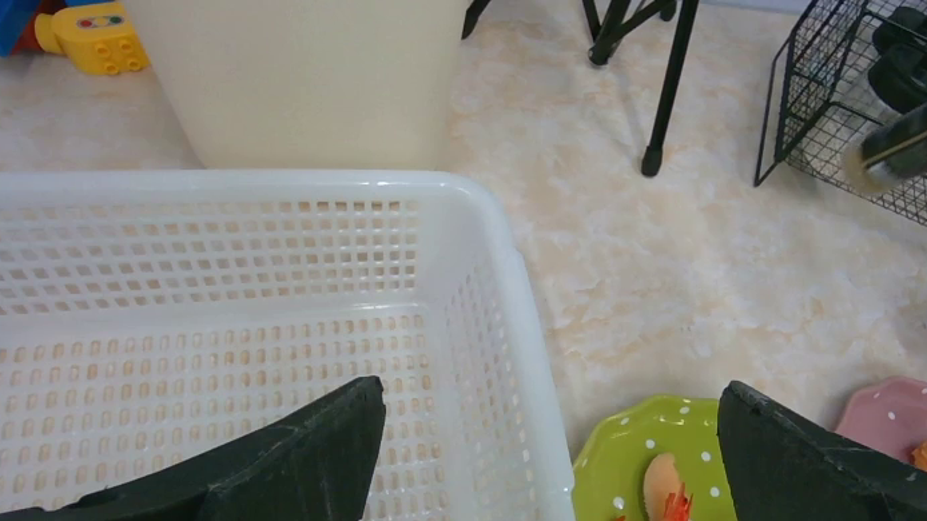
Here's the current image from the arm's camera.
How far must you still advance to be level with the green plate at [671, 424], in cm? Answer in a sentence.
For the fingertips to be even with the green plate at [671, 424], the arm must advance 13.3 centimeters.

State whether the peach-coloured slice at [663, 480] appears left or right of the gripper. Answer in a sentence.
Relative to the end effector, the peach-coloured slice at [663, 480] falls on the right.

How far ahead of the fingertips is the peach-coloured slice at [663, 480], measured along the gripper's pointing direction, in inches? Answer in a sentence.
The along-axis distance from the fingertips to the peach-coloured slice at [663, 480] works out to 3.4 inches.

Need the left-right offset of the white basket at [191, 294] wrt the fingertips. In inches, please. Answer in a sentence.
The lateral shift required before the jaws line up with the white basket at [191, 294] is 8.9 inches left.

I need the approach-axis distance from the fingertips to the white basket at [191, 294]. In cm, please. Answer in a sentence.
The approach depth from the fingertips to the white basket at [191, 294] is about 16.7 centimeters.

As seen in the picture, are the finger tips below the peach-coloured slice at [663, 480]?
No.

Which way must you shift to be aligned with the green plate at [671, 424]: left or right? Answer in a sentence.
Relative to the end effector, the green plate at [671, 424] falls on the right.

